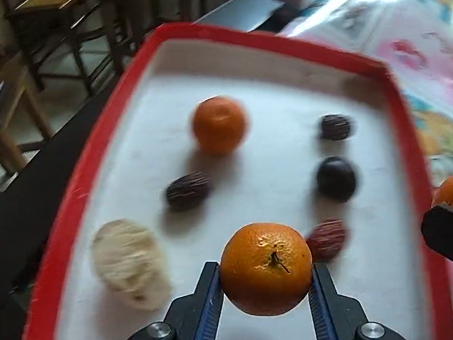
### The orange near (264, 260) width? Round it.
3 centimetres

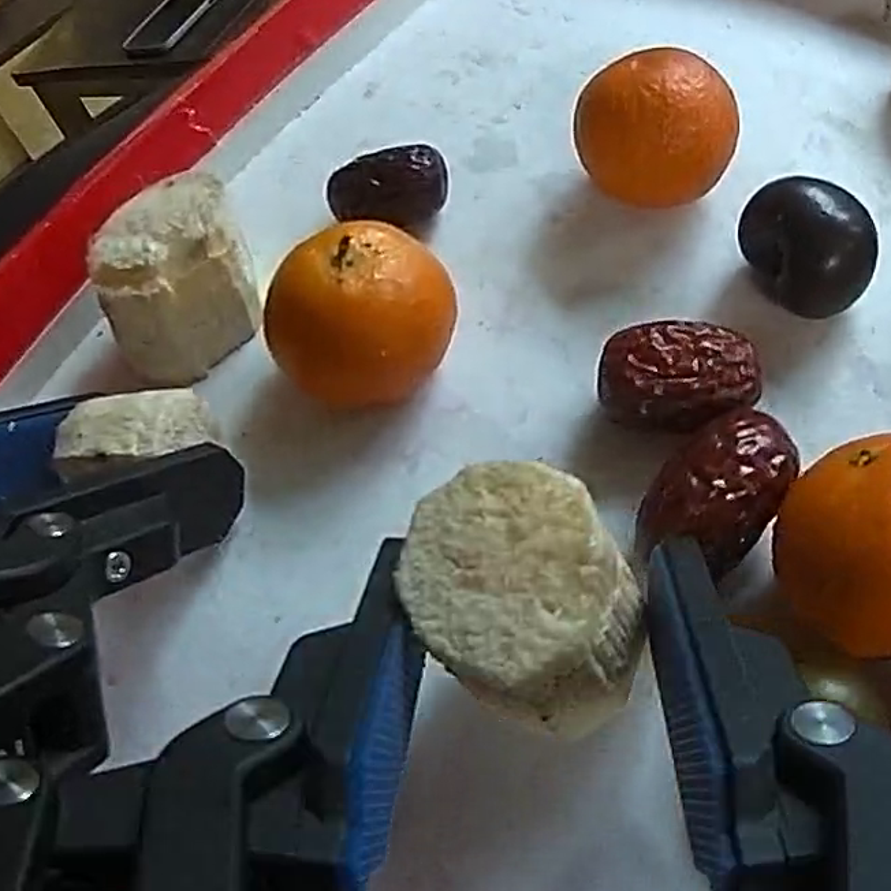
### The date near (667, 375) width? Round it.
2 centimetres

